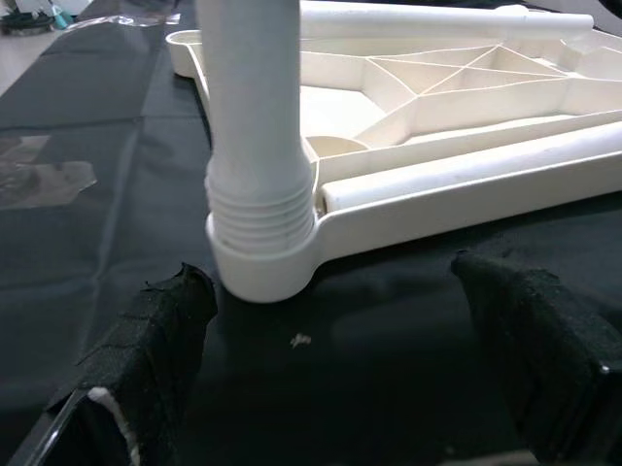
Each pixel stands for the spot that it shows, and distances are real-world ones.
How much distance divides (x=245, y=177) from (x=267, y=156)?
1.3 cm

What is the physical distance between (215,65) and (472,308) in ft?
0.35

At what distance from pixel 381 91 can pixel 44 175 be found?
0.27 metres

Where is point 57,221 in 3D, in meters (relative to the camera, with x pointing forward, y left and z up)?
(0.242, 0.156, 0.008)

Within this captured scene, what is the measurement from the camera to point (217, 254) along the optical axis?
0.18 m

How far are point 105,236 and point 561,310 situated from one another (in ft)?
0.77

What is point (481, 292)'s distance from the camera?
9.1 centimetres

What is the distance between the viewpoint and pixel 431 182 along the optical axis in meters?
0.21

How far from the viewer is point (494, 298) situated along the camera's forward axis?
0.280 feet

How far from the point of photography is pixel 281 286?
0.624 feet

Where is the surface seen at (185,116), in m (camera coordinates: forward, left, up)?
(0.348, 0.113, 0.103)

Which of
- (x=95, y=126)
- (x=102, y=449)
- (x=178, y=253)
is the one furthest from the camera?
(x=95, y=126)

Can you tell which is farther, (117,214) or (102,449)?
(117,214)

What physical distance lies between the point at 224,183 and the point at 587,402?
0.434 feet

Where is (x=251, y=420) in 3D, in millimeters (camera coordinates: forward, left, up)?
(169, 26, -79)

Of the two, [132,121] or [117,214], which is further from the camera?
[132,121]

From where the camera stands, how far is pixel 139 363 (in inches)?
2.56

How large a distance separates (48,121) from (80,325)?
0.23m

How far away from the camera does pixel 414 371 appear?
0.602 ft

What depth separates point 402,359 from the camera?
185 millimetres

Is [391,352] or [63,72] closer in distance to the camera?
[391,352]

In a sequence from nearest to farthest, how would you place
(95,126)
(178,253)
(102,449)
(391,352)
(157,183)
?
(102,449), (391,352), (178,253), (157,183), (95,126)

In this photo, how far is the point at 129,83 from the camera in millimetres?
399
